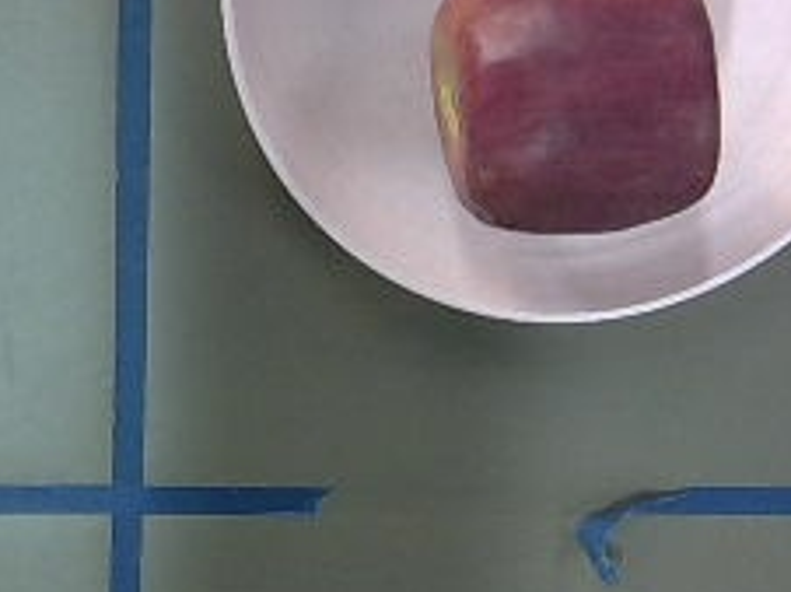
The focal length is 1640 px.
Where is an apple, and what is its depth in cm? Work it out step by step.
Pixel: (579, 99)
Edges: (434, 102), (716, 76)
Size in pixels = sqrt((716 - 434)**2 + (102 - 76)**2) = 283 px
Physical size ~ 7.0 cm
Depth = focal length * physical size / size in pixels = 1640 * 7.0 / 283 = 40.6 cm
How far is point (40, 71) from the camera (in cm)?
47.1
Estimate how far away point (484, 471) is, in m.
0.514
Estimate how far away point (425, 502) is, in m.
0.517
